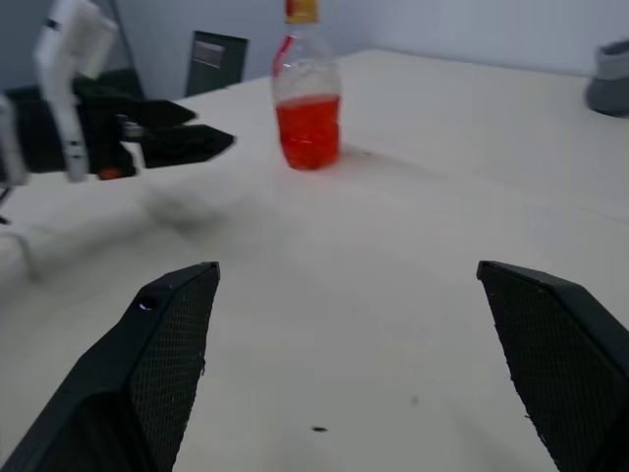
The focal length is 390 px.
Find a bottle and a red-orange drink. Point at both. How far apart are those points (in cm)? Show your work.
Bottle: pixel (307, 81), depth ≈ 36.1 cm
Red-orange drink: pixel (307, 118), depth ≈ 37.7 cm
Gap across the image ≈ 3.0 cm
Depth gap = 37.7 - 36.1 = 1.6 cm
Straight-line distance = √(gap across the image² + depth gap²) = √(3.0² + 1.6²) = 3.4 cm
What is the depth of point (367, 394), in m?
0.199
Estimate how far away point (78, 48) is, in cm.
24.7
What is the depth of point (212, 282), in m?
0.099
